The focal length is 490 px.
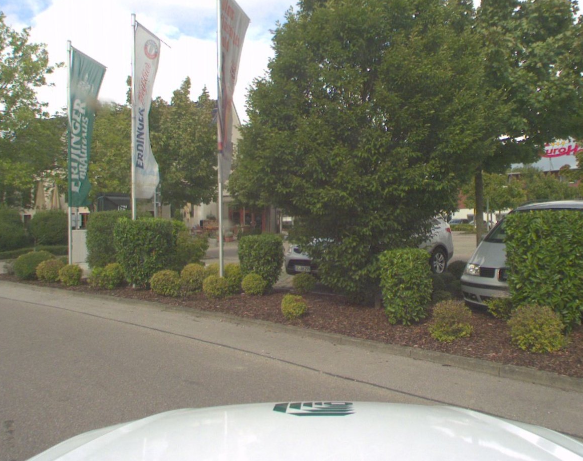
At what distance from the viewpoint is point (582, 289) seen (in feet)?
17.8

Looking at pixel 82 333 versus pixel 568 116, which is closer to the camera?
pixel 82 333

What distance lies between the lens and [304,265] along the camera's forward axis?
10165 millimetres

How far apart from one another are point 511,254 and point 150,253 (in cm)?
730

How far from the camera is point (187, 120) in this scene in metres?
17.8

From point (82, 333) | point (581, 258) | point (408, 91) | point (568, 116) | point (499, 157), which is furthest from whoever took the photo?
point (499, 157)

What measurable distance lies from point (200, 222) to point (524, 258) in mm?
40117

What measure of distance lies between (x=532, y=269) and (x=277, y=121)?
3.77 m

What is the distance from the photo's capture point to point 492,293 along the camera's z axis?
668 cm

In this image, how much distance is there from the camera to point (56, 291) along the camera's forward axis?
1156cm

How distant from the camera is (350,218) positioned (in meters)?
6.55

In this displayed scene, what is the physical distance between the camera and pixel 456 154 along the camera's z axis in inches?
260

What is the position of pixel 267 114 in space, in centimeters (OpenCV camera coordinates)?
(-33, -162, 682)

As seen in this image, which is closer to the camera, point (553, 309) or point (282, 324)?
point (553, 309)

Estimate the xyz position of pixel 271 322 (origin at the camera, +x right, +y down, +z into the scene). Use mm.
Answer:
(-247, 1192, 6444)

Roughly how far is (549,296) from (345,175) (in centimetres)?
274

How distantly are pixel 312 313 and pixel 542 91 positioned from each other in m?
5.84

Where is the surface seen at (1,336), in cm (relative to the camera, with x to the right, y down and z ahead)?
(-421, 152, 728)

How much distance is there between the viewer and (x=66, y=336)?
717 centimetres

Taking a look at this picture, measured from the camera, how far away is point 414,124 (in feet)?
20.8

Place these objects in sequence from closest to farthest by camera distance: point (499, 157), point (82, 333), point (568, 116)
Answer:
point (82, 333), point (568, 116), point (499, 157)

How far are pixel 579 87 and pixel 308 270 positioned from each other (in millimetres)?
5986
